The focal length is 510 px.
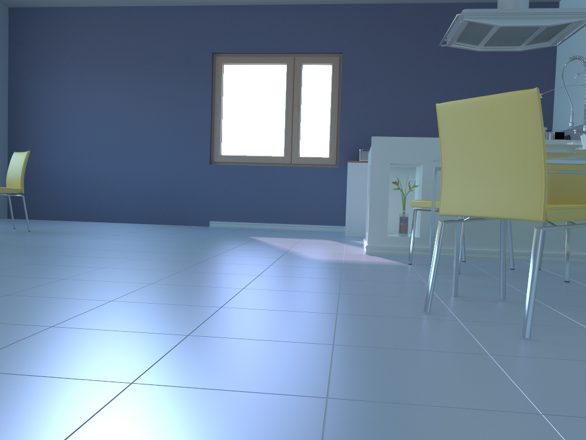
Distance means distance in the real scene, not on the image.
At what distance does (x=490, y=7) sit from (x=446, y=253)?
336cm

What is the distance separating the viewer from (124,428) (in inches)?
32.1

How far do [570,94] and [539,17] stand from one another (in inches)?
78.6

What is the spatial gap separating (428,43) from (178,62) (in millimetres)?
2794

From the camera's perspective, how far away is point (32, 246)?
330 centimetres

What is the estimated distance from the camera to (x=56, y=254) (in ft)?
9.71

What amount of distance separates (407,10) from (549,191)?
3.38m

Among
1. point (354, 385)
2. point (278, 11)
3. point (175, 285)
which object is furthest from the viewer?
point (278, 11)

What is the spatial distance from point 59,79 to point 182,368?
229 inches

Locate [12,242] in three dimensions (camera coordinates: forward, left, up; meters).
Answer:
(3.54, 1.96, -0.15)

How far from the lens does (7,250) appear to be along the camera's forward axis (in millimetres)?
3076

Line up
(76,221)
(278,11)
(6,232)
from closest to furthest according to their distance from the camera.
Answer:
(6,232)
(278,11)
(76,221)

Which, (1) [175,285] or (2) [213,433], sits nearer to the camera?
(2) [213,433]

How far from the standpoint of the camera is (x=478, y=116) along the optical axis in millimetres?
1531

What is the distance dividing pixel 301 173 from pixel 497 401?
4.81 metres

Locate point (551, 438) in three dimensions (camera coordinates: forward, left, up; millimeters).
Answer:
(828, -422, -356)

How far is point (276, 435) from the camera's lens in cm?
81

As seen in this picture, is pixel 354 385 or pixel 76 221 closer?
pixel 354 385

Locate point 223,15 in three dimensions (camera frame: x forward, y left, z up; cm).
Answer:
(572, 78, 231)

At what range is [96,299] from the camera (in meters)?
1.76

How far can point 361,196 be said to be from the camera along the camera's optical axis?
5.04 metres

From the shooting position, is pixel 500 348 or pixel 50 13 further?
pixel 50 13

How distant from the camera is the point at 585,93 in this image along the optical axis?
4638mm
